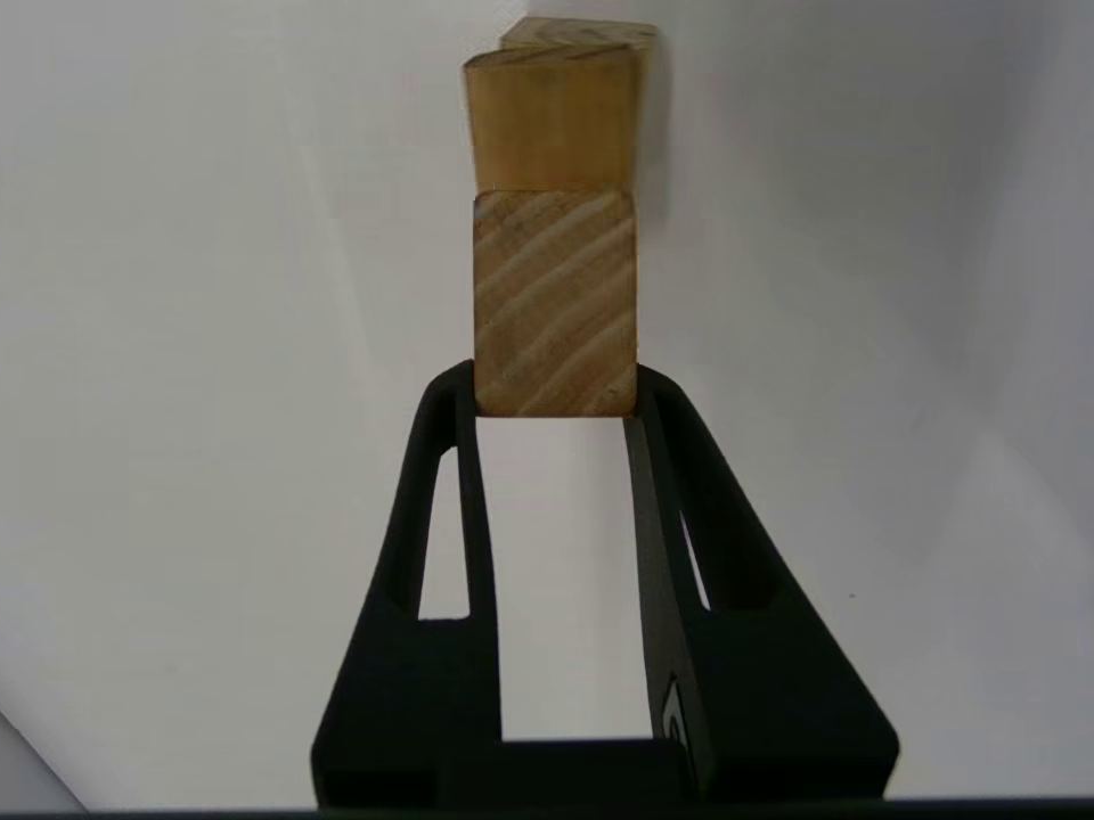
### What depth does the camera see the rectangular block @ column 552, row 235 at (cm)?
10.6 cm

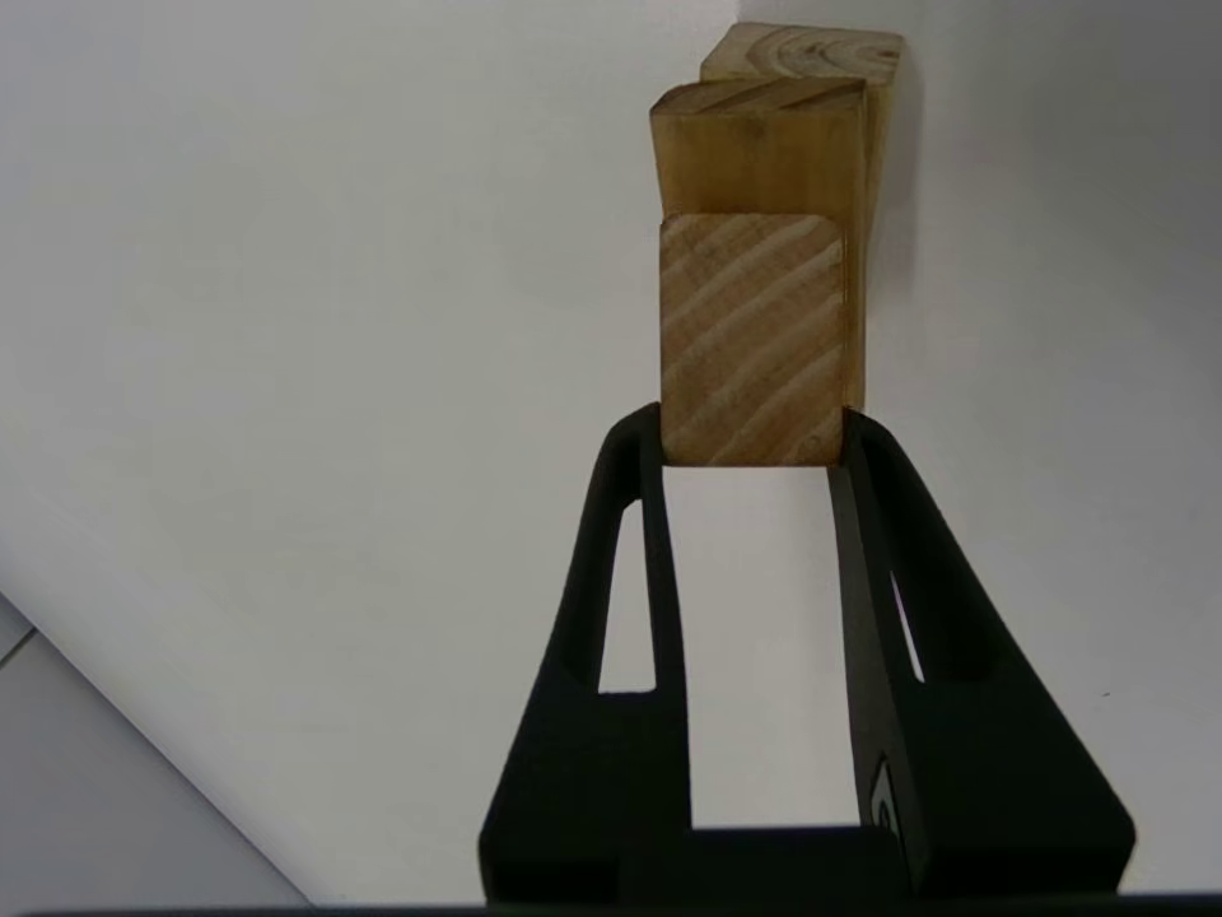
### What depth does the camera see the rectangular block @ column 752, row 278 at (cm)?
10.3 cm

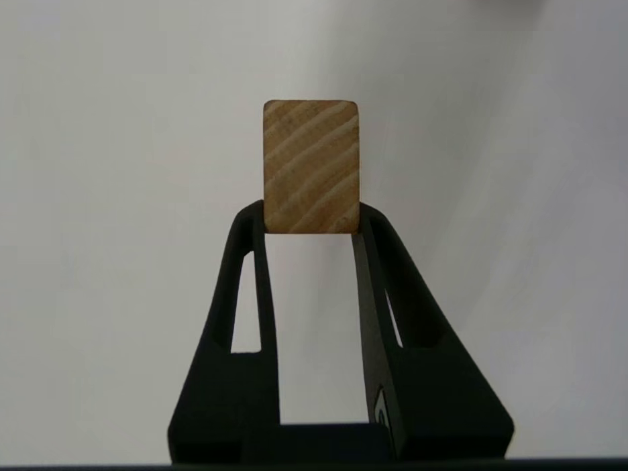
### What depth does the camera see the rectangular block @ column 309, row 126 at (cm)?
10.7 cm

